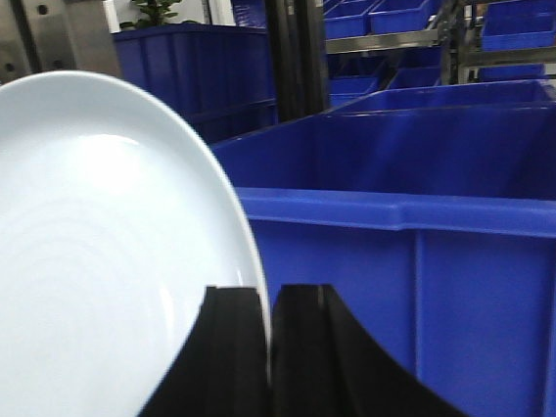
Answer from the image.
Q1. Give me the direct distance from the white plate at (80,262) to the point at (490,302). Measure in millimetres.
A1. 210

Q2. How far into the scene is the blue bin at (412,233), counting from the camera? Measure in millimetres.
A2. 274

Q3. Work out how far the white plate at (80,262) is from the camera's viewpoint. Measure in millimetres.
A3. 174

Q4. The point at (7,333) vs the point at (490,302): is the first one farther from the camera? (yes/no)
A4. No.

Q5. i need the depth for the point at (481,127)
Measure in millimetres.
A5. 660

